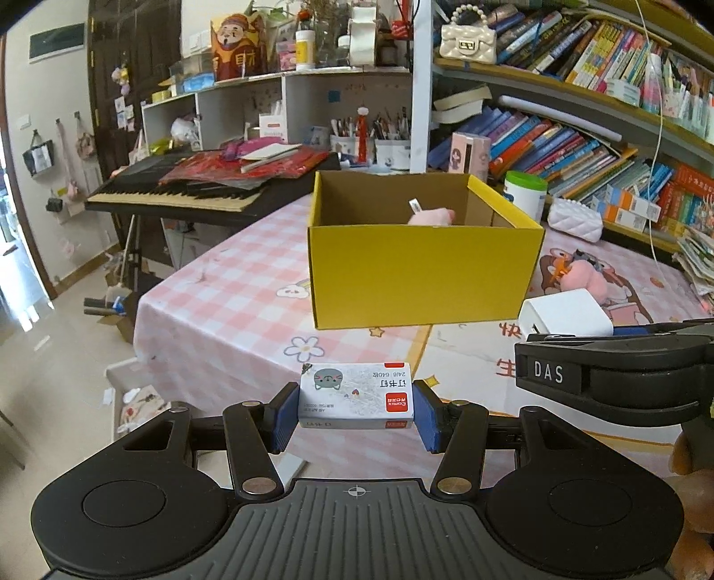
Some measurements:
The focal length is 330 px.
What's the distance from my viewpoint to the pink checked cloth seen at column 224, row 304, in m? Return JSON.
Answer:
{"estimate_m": 0.385}
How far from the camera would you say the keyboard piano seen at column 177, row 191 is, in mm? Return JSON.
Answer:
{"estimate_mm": 744}
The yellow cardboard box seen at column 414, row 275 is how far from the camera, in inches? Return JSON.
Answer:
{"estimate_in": 12.5}
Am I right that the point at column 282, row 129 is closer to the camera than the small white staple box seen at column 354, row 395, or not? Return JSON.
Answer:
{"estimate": false}
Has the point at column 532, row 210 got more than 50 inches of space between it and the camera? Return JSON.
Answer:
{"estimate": false}
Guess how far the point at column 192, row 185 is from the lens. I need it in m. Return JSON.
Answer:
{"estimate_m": 0.679}
